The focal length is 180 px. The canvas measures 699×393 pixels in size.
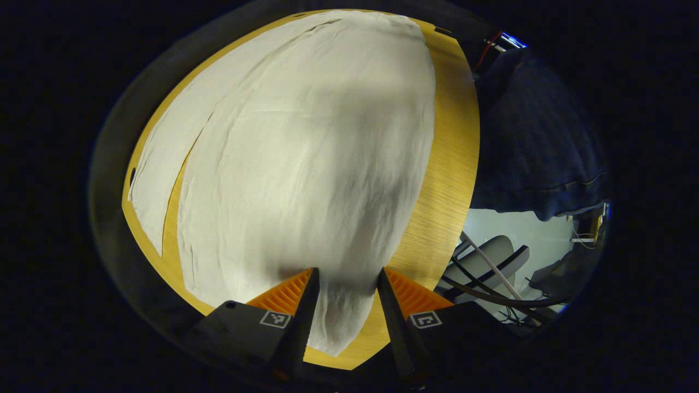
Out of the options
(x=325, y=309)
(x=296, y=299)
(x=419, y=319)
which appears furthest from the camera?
(x=325, y=309)

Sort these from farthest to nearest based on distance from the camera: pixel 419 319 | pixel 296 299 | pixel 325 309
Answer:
1. pixel 325 309
2. pixel 296 299
3. pixel 419 319

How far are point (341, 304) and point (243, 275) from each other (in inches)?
4.34

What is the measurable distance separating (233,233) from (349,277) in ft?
0.420

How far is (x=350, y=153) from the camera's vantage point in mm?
151

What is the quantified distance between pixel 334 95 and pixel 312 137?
6.1cm

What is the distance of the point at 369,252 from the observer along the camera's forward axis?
0.148 metres

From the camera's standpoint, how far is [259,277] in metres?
0.148

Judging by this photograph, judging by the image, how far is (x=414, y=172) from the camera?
15.2 cm

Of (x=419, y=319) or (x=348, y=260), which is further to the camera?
(x=348, y=260)

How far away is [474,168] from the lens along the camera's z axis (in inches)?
6.01

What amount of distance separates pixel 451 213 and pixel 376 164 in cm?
9.3

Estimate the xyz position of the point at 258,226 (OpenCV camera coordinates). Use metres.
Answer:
(-0.088, 0.029, 0.150)

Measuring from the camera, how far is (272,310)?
0.075 metres

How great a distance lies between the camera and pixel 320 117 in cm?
15.1

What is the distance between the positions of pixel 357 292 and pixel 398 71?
28.3 centimetres

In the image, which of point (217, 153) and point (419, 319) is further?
point (217, 153)

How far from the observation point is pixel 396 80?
0.151m

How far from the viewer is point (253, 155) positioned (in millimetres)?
151

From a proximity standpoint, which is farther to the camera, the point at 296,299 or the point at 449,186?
the point at 449,186

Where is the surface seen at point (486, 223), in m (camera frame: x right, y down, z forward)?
(0.816, 0.165, 0.799)

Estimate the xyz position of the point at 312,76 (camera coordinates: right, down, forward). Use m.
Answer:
(-0.042, -0.160, 0.151)

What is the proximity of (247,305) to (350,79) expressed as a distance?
0.786 ft
